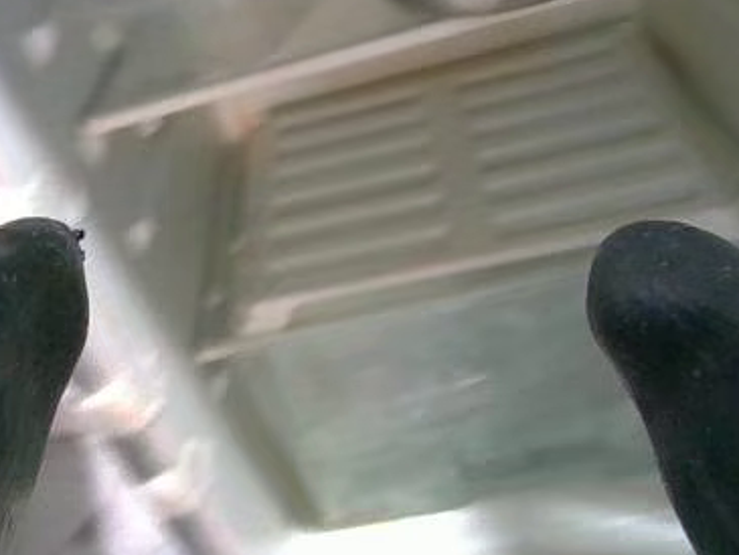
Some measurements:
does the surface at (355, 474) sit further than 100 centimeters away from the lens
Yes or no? No
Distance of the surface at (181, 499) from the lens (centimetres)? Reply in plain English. 50.2 centimeters.
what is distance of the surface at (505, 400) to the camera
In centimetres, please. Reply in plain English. 60.3 centimeters, roughly.
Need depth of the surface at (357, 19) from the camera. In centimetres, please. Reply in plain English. Estimated at 42.4 centimeters.
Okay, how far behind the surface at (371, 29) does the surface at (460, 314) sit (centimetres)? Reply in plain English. Close to 12.0 centimeters.
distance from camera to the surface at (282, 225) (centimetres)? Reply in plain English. That's 59.0 centimeters.
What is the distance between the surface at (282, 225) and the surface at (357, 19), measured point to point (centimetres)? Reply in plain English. ~20.0 centimeters
